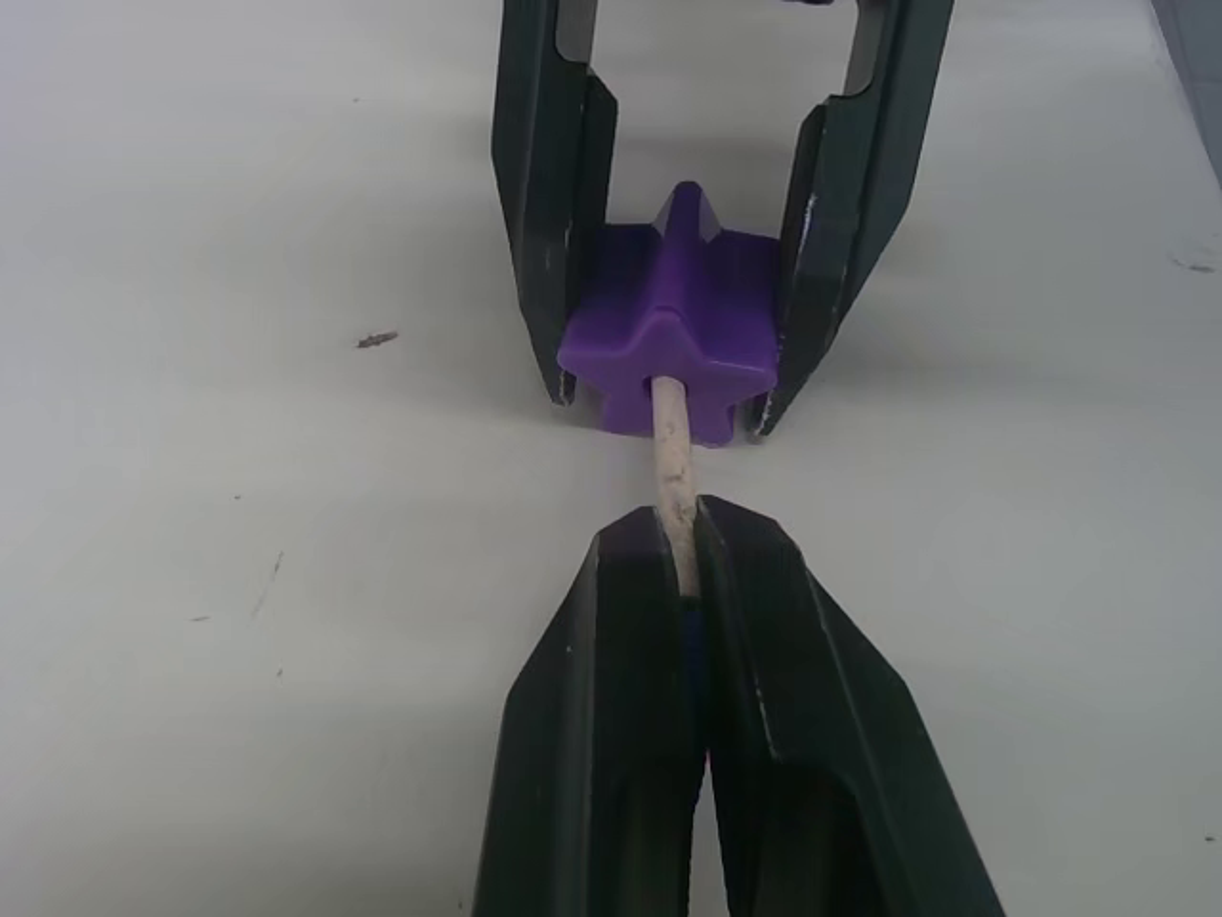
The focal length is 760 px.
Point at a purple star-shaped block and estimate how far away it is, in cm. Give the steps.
Location: (680, 291)
Endpoints: (583, 298), (774, 323)
Size in pixels = √((774 − 583)² + (323 − 298)²) = 193 px
Physical size ≈ 2.9 cm
Distance from the camera = focal length × physical size ÷ size in pixels = 760 × 2.9 ÷ 193 = 11.4 cm
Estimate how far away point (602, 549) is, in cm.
7.9
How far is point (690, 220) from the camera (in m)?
0.118
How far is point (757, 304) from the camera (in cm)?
11.3
